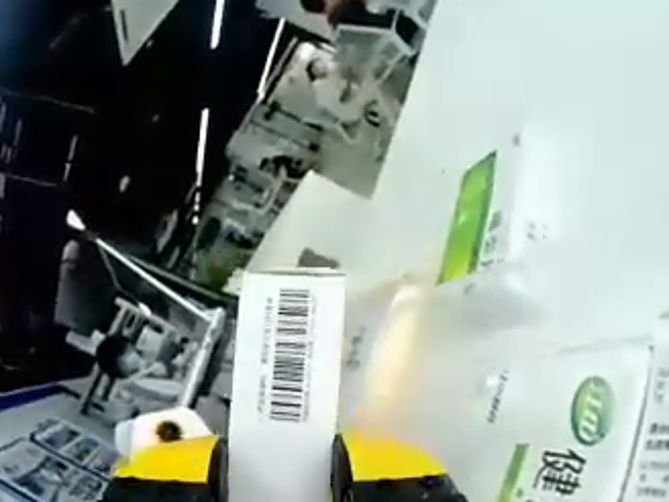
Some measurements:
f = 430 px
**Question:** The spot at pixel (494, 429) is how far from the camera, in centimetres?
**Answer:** Its depth is about 13.0 centimetres.

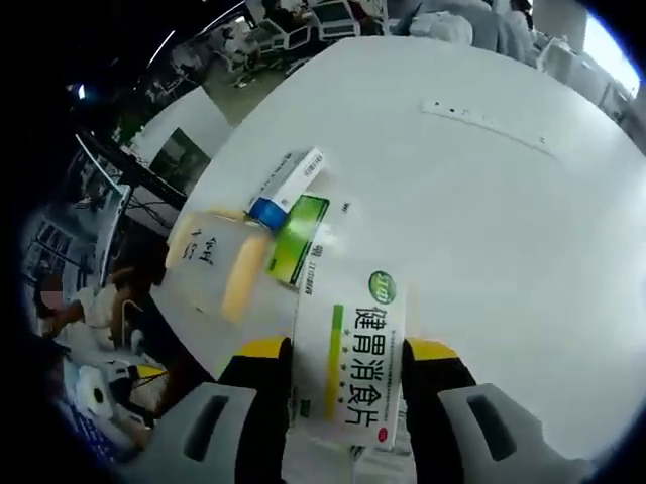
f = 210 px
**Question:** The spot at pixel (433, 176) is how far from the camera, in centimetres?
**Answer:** Its depth is about 27.5 centimetres.

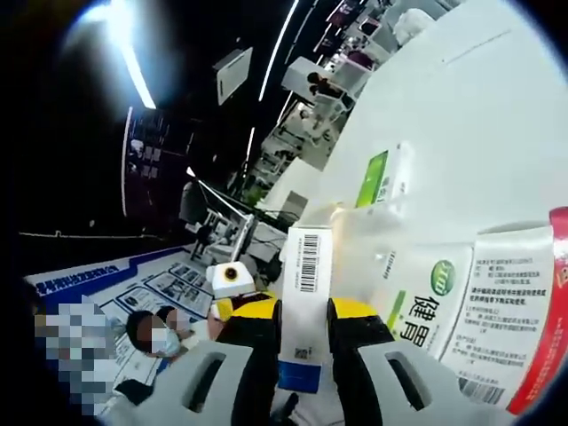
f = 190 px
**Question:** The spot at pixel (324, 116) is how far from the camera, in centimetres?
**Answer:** Its depth is about 317.9 centimetres.

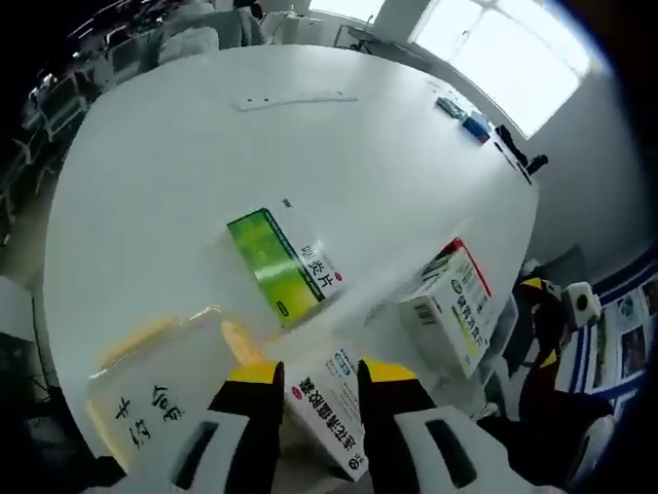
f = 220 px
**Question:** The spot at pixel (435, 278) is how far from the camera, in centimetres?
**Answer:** Its depth is about 20.0 centimetres.

